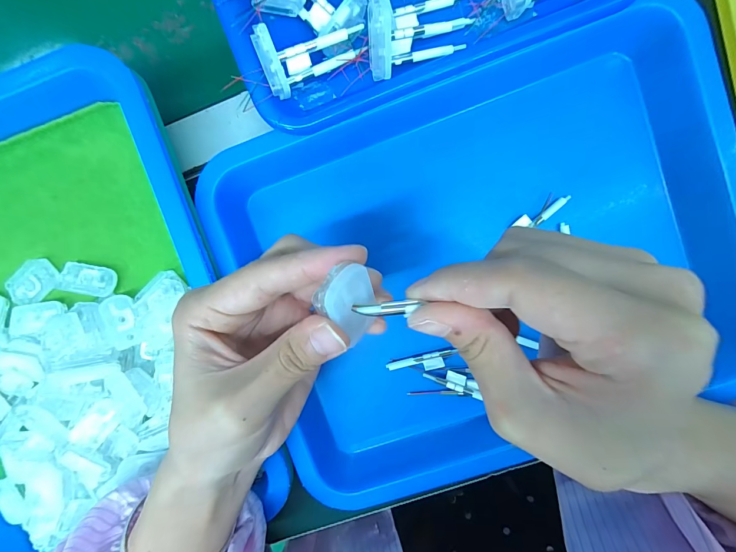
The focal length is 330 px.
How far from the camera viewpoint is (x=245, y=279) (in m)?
0.127

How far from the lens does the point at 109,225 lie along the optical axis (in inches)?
9.50

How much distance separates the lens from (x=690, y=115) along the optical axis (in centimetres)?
20.6

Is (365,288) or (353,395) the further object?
(353,395)

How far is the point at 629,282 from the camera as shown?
9.3 cm

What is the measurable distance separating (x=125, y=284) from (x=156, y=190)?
8.4cm

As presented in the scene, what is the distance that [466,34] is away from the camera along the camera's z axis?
21.4 cm

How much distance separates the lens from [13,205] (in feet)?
0.791

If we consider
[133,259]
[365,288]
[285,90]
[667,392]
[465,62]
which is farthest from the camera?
[133,259]

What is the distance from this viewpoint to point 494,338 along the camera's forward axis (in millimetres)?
110

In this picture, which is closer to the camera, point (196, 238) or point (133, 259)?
point (196, 238)

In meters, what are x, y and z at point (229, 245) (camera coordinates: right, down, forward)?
(-0.094, -0.021, 0.225)

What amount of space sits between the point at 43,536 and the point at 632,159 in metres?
0.509

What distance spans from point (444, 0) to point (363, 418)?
0.973 ft

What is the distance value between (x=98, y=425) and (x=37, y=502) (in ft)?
0.257

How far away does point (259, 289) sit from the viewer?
4.99 inches

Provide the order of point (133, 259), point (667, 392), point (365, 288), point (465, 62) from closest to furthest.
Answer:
point (667, 392) < point (365, 288) < point (465, 62) < point (133, 259)

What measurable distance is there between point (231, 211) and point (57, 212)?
0.439ft

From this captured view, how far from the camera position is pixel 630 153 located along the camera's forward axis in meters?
0.233

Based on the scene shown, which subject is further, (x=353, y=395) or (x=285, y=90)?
(x=353, y=395)

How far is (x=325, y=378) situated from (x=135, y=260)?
16.6cm

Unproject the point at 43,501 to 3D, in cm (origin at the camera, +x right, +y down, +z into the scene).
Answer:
(-23.6, 16.4, 24.0)

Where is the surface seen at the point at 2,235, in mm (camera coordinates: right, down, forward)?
(-270, -30, 244)
